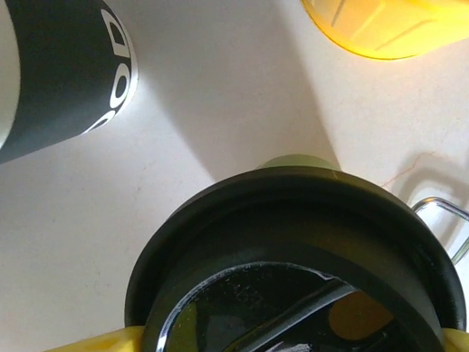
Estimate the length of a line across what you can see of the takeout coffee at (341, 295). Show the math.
Real size ≈ 8.6 cm
Opposite edges: (126, 295), (463, 295)
Apparent size = 463 − 126 = 337 px
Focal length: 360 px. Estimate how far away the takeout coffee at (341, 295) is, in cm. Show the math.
Distance from the camera = focal length × real size ÷ apparent size = 360 × 8.6 ÷ 337 = 9.2 cm
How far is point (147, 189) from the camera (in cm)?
19.5
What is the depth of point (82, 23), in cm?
12.1
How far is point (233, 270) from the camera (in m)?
0.08
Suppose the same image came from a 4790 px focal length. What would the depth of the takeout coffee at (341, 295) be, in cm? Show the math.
Distance from the camera = focal length × real size ÷ apparent size = 4790 × 8.6 ÷ 337 = 122.2 cm
